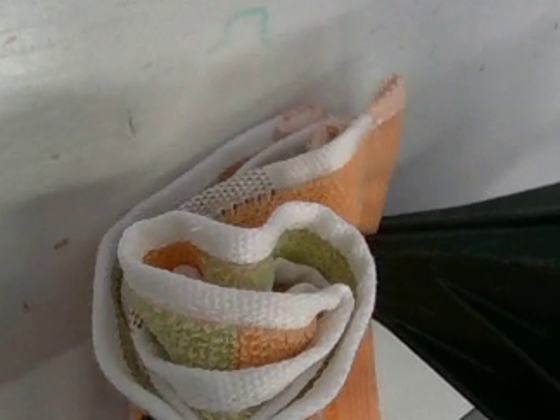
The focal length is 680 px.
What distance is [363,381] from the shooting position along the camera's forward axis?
0.643 ft

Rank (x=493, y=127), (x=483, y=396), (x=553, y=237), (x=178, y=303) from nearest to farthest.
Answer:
(x=178, y=303) → (x=553, y=237) → (x=483, y=396) → (x=493, y=127)

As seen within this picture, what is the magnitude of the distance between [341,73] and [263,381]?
10.3 centimetres

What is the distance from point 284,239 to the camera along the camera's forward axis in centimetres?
12.3

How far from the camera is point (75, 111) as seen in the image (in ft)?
0.441

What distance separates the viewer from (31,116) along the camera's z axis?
12.9 cm

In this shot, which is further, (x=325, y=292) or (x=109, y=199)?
(x=109, y=199)

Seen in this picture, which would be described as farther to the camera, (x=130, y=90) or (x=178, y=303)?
(x=130, y=90)

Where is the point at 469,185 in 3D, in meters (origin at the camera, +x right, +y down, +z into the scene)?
(0.071, -0.009, 0.257)

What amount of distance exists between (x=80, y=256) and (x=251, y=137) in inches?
1.92

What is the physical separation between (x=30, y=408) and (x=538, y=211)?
5.32 inches

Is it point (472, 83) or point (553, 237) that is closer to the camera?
point (553, 237)

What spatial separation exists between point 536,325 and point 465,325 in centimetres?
1.9

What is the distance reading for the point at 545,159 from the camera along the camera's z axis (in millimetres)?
295

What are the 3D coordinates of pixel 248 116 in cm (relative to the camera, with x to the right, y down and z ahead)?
(-0.8, -2.2, 16.7)

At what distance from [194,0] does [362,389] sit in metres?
0.117

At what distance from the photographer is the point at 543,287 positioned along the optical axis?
6.57 inches

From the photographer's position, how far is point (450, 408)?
33.7 cm

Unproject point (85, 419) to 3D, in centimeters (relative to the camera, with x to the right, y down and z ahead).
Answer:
(-5.0, 5.4, 16.7)

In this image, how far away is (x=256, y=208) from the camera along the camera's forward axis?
144 mm

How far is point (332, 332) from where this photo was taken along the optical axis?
11.5 centimetres

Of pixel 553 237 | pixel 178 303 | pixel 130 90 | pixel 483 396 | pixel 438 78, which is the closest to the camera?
pixel 178 303
